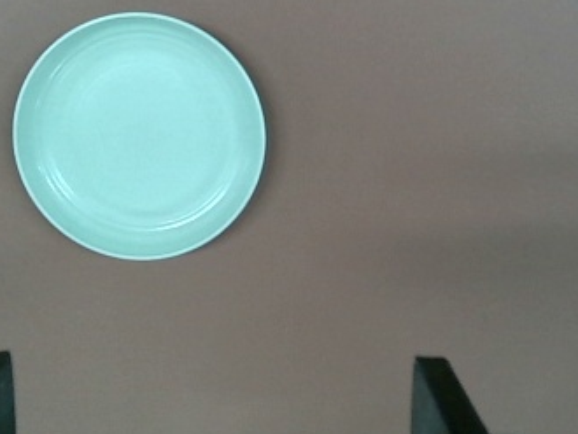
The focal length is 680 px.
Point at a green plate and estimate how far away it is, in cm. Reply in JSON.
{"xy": [140, 137], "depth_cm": 55.4}
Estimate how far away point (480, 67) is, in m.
0.55
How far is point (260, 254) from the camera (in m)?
0.58
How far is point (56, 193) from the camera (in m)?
0.56
